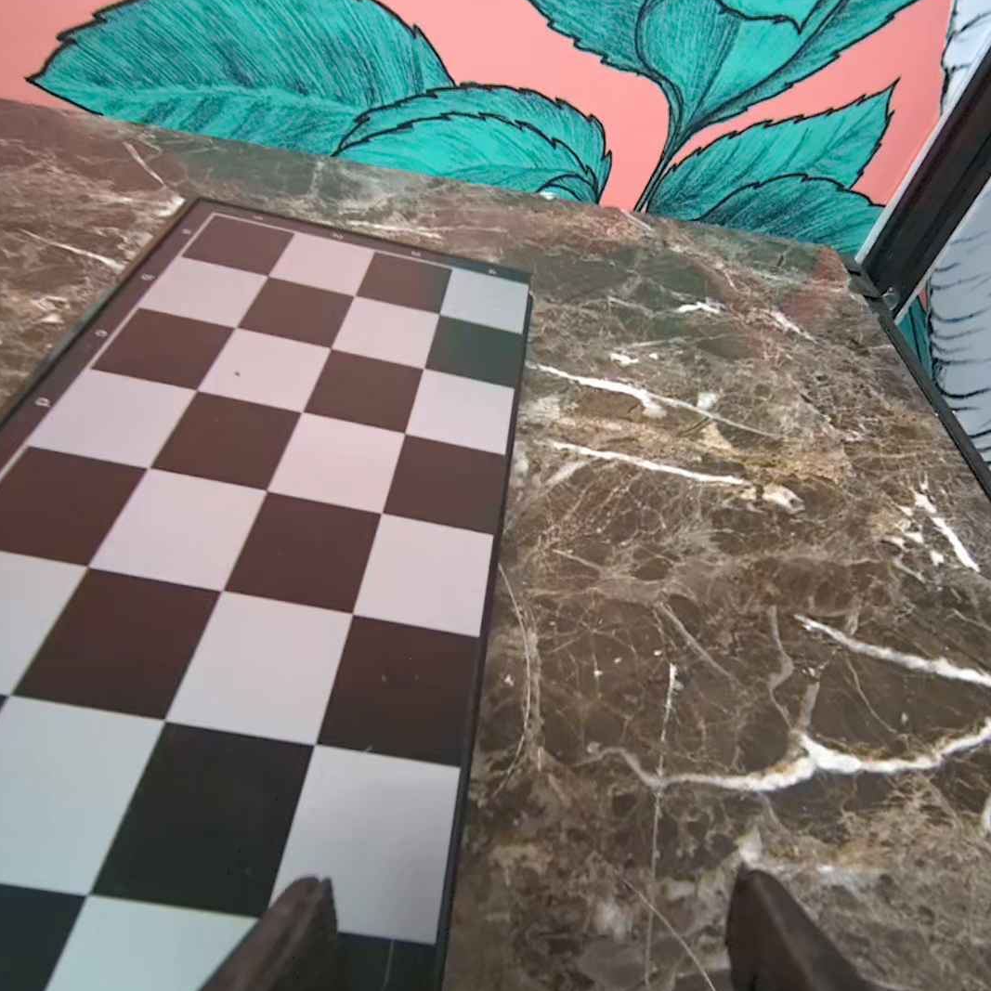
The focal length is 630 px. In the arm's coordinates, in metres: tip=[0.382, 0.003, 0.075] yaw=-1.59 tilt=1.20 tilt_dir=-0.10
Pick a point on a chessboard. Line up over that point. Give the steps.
Chessboard: pixel (236, 515)
Going straight down, the gripper lands at: (474, 979)
Offset right in the image ~ -0.073 m
Offset up in the image ~ 0.091 m
Image right, in the arm's axes = (cos(yaw), sin(yaw)) = (cos(-1.59), sin(-1.59)) = (-0.019, -1.000)
Image up, in the arm's axes = (-sin(yaw), cos(yaw)) = (1.000, -0.019)
Move = offset right * image right + offset up * image up = -0.073 * (-0.019, -1.000) + 0.091 * (1.000, -0.019) = (0.092, 0.071) m
New position = tip + move = (0.382, 0.003) + (0.092, 0.071) = (0.474, 0.074) m
Distance to move = sqrt(0.092**2 + 0.071**2) = 0.116 m
Lined up before the move (within 0.02 m)? 0.116 >= 0.02, so no
